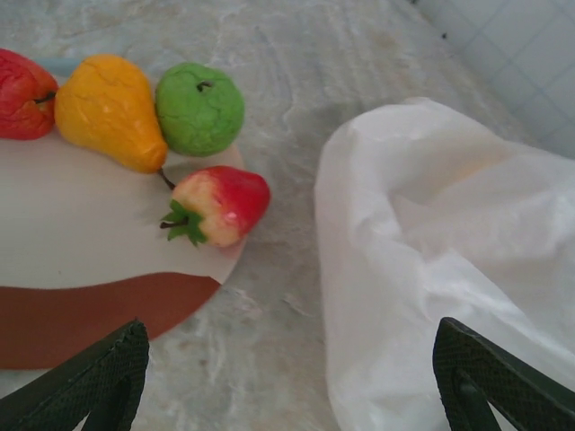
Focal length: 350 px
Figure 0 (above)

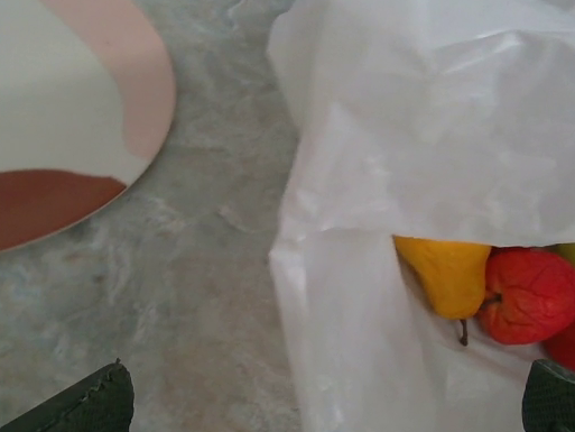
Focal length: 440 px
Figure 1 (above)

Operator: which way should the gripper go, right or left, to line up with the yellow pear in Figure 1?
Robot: right
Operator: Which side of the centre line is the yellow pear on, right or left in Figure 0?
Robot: left
